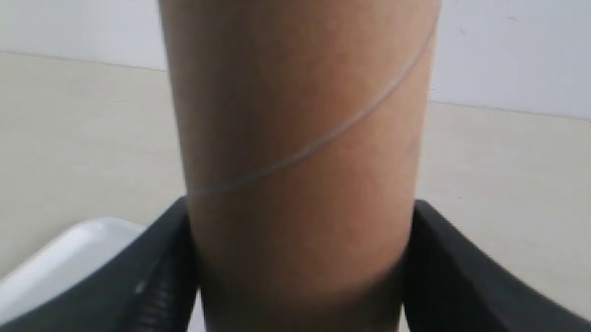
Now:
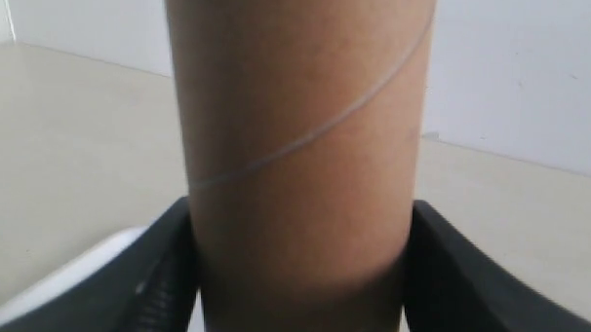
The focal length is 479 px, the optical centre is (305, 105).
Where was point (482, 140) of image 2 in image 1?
[430, 92]
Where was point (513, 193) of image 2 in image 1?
[462, 139]
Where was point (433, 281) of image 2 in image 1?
on the gripper
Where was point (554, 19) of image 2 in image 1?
out of view
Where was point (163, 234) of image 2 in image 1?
on the gripper
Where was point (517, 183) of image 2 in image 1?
[465, 129]
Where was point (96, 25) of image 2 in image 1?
[25, 18]
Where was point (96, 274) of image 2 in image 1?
on the gripper
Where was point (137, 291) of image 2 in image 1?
on the gripper
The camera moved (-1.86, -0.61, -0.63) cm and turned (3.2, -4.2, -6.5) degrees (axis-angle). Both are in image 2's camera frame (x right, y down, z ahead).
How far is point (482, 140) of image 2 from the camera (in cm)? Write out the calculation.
In image 1: (430, 92)
Lens distortion: small
With the camera's turn undone = (430, 92) rotated by (-3.2, 4.2, 6.5) degrees = (468, 135)
Disparity in x = 468 - 482 = -14 px
Pixels from centre = 468 - 305 = 163 px
Depth = (focal length * move right - pixels from centre * move ahead) / disparity = (479 * (-1.86) - 163 * (-0.63)) / (-14) = (-890.94 - (-102.69)) / (-14) = -788.25 / (-14) = 56.3 cm
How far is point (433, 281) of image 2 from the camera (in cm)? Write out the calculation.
In image 1: it moves with the camera, so can't triangulate
Estimated depth ≈ 9.3 cm
